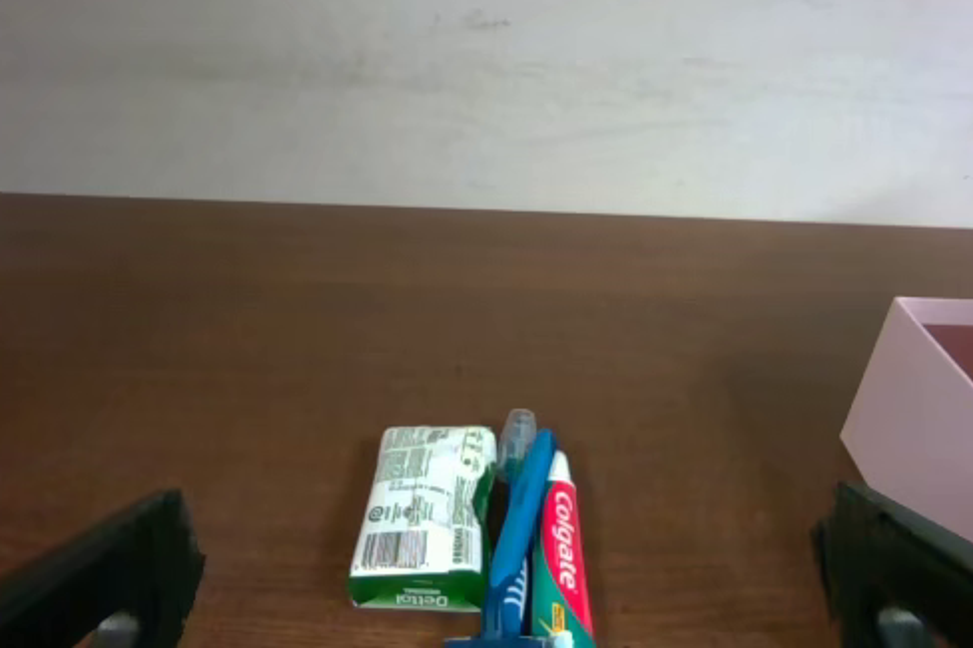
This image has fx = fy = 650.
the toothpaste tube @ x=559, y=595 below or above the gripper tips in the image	Below
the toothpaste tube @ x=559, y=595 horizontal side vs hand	Right
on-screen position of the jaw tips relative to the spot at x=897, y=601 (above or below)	Above
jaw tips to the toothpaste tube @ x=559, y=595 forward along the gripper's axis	103 mm
